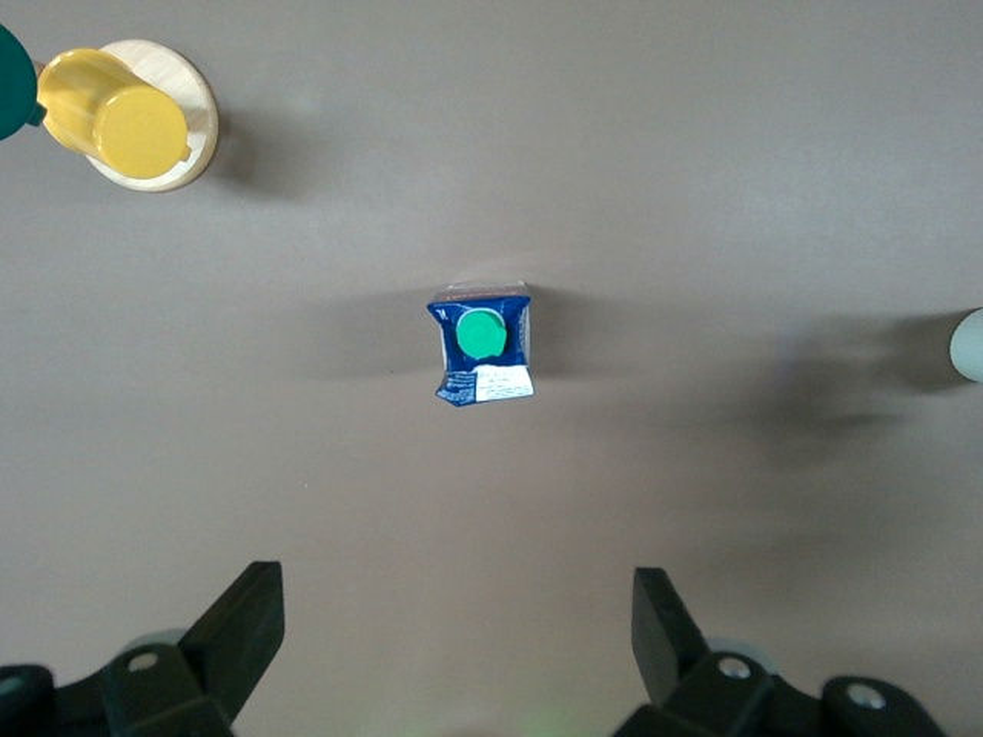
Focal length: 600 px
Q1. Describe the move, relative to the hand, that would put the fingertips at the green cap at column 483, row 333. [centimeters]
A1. right by 0.1 cm, up by 6.9 cm, forward by 23.7 cm

